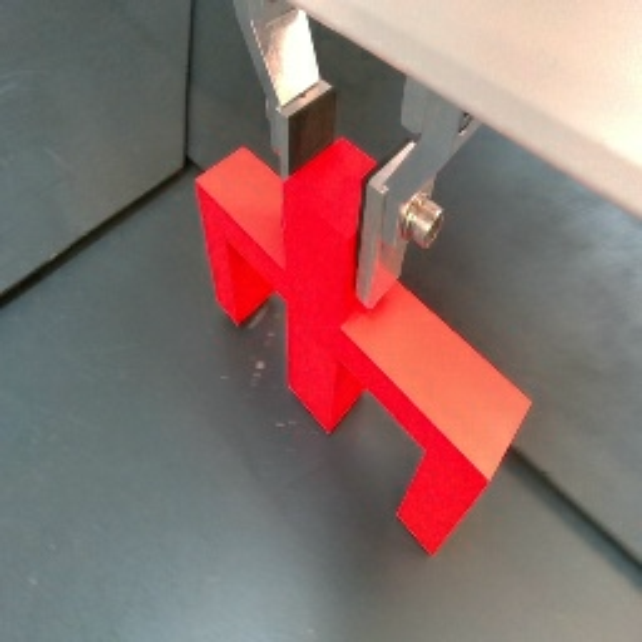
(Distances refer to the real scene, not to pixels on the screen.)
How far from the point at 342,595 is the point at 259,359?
10.3cm

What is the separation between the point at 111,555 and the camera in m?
0.17

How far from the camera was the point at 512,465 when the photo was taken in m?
0.20

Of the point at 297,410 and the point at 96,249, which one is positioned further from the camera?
the point at 96,249

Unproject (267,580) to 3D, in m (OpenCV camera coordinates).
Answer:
(-0.020, 0.085, 0.171)

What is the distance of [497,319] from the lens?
198 millimetres

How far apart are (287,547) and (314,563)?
1.3 cm

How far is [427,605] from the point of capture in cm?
16.8

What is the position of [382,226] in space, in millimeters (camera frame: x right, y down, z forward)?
(21, -22, 121)

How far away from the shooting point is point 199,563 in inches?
6.86

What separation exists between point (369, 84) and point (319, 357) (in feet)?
0.43

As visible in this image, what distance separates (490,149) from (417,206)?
0.383 feet

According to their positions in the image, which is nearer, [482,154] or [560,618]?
[560,618]

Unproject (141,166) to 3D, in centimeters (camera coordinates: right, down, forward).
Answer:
(-12.5, -8.6, 28.4)

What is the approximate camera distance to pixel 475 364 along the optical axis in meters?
0.15

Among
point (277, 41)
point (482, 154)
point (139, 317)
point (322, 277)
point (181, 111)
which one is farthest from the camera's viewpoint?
point (181, 111)

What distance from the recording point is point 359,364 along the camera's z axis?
0.512ft

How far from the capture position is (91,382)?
218 millimetres

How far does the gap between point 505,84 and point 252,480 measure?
6.64 inches

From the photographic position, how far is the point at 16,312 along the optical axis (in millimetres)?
240

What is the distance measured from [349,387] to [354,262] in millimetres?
71

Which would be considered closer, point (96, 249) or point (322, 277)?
point (322, 277)

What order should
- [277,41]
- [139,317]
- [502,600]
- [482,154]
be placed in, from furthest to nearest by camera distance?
[139,317] > [482,154] > [502,600] > [277,41]
